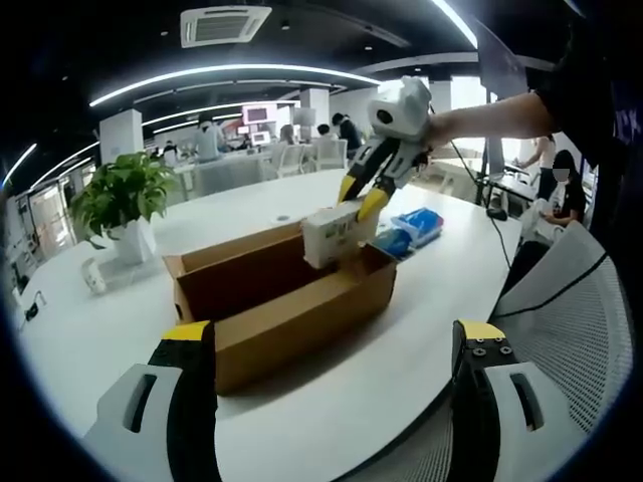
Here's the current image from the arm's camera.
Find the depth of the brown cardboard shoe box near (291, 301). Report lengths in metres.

0.336m.

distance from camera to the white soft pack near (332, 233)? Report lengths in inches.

9.7in.

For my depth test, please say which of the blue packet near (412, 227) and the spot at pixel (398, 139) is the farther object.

The blue packet near (412, 227).

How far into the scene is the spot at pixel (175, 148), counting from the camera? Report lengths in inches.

159.7in.

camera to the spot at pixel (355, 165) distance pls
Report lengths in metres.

0.288m.

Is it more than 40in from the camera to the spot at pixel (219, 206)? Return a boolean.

False

